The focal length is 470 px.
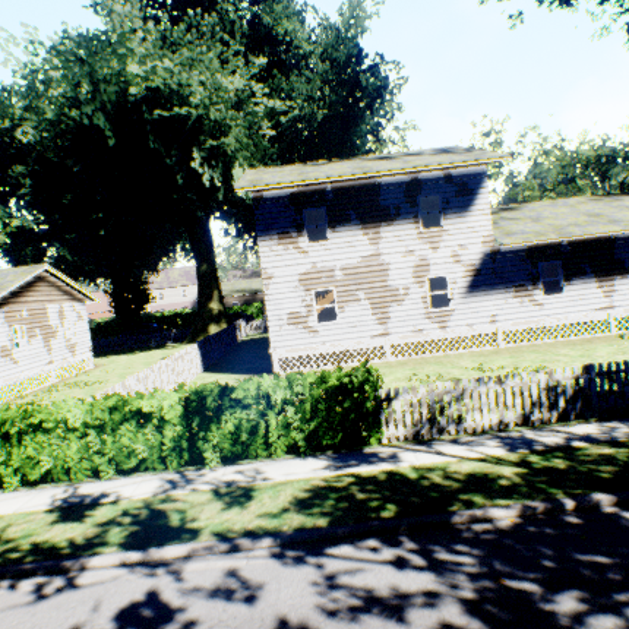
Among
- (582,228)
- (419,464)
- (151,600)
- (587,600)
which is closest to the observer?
(587,600)

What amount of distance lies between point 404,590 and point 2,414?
9064mm

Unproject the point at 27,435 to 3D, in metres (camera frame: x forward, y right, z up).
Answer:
(10.22, -6.32, -2.65)

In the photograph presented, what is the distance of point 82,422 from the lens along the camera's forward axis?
404 inches

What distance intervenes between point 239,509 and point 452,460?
13.7ft

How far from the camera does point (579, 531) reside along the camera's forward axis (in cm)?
651

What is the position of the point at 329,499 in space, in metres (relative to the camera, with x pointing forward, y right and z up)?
(8.07, 0.26, -3.19)

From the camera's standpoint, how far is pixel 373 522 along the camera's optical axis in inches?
281

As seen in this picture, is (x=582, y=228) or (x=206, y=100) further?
(x=206, y=100)

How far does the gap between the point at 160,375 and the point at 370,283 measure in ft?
31.3

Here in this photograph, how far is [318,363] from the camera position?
2271 centimetres

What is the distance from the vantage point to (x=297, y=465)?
9777mm

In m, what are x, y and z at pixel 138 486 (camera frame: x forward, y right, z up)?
(9.67, -3.66, -3.56)

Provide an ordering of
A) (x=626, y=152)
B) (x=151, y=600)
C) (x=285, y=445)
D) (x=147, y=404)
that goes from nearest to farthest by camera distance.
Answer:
(x=151, y=600) < (x=147, y=404) < (x=285, y=445) < (x=626, y=152)

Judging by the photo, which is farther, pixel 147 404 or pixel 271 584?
pixel 147 404

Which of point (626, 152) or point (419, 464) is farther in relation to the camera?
point (626, 152)

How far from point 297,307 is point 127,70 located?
19181mm

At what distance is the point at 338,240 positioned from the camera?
20.4m

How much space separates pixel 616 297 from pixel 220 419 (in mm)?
18906

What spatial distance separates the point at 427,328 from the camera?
816 inches

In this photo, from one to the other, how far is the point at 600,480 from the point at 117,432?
9.39m

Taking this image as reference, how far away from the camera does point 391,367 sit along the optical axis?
19509mm

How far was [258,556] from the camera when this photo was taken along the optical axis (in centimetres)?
680
